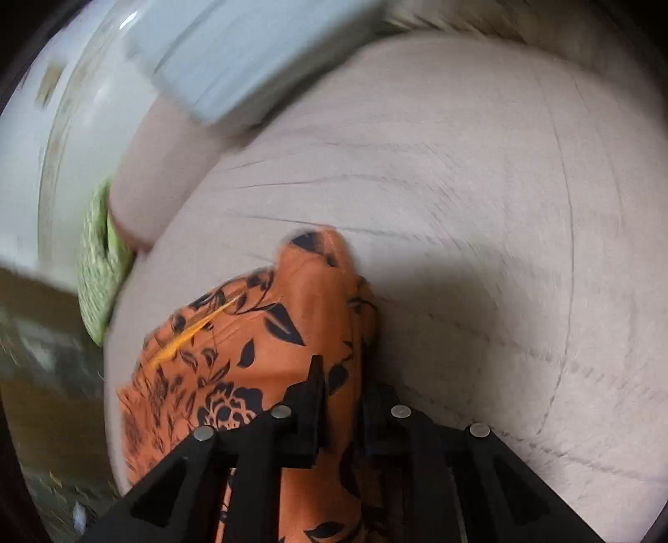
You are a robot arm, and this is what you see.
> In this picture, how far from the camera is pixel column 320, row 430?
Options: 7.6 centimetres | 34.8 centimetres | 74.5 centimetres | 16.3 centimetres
7.6 centimetres
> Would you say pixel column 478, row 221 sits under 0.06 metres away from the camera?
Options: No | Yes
No
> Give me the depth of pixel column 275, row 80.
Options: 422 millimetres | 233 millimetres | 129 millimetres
233 millimetres
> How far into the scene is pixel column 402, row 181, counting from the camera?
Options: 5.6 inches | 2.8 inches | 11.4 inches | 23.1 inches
5.6 inches
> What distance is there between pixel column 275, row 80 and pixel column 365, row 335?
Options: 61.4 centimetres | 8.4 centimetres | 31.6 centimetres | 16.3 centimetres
31.6 centimetres
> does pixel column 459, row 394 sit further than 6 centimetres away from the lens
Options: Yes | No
Yes
